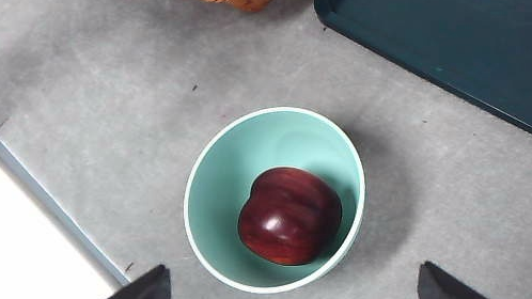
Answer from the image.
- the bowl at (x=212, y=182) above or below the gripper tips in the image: above
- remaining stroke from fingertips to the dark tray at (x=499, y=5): 265 mm
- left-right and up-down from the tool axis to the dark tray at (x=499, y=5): right: 149 mm / up: 52 mm
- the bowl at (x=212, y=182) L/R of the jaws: left
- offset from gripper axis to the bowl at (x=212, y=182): left: 56 mm / down: 58 mm
